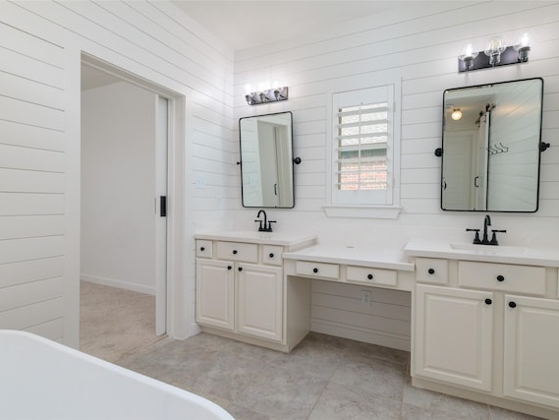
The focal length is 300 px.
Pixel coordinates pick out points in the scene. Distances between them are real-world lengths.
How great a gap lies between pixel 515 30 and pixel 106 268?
17.2 ft

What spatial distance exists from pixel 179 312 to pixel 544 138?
315 centimetres

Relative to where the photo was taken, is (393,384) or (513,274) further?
(393,384)

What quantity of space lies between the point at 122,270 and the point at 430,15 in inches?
180

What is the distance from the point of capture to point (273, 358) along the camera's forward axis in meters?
2.37

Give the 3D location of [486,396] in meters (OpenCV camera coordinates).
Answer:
(1.25, 1.13, 1.79)

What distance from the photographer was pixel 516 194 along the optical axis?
211 cm

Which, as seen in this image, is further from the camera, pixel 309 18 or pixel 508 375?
pixel 309 18

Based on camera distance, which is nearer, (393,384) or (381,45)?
(393,384)

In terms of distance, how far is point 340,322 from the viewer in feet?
8.99

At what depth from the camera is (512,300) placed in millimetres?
1665

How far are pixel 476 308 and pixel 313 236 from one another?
138 centimetres

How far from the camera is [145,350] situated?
98.9 inches

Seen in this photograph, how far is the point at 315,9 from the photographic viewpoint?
100 inches

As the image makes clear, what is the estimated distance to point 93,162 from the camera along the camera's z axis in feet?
15.0

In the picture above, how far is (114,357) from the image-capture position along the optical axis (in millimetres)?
2394

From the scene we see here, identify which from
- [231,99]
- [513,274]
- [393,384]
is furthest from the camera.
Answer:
[231,99]

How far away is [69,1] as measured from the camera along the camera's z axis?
185 centimetres

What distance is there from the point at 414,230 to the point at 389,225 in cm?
19

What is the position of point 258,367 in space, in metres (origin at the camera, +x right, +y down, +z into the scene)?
(-0.15, 1.16, 2.24)

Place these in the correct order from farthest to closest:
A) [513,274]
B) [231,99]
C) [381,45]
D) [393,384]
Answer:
[231,99]
[381,45]
[393,384]
[513,274]

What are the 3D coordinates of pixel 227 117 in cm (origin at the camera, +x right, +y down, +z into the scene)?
(-54, -97, 321)

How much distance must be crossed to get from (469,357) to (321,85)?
2400 mm
